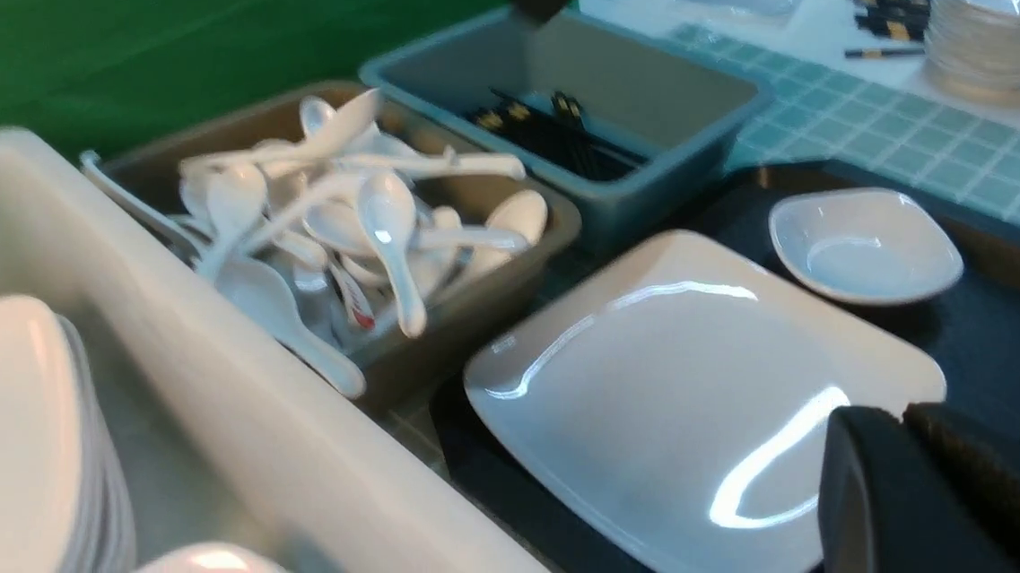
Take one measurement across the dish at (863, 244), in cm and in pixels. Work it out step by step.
True span: about 13.0 cm
Opposite edges: (779, 256), (948, 239)
Span in pixels = sqrt((948 - 779)^2 + (256 - 239)^2) = 170 px
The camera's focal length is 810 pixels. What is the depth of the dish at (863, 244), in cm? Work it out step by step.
Distance from the camera = focal length * true span / span in pixels = 810 * 13.0 / 170 = 61.9 cm
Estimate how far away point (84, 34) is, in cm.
55.2
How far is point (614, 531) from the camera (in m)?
0.438
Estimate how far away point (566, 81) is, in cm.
84.2
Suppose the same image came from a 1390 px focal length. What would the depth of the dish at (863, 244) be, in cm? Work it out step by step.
Distance from the camera = focal length * true span / span in pixels = 1390 * 13.0 / 170 = 106.3 cm
